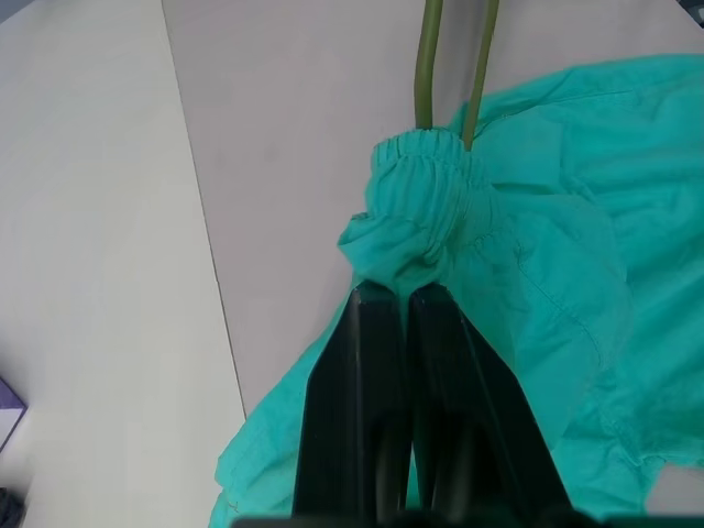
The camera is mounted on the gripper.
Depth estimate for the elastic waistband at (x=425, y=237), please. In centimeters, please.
8.8
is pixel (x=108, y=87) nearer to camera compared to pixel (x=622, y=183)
No
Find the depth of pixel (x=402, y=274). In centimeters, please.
8.6
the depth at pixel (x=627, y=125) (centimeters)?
26.2
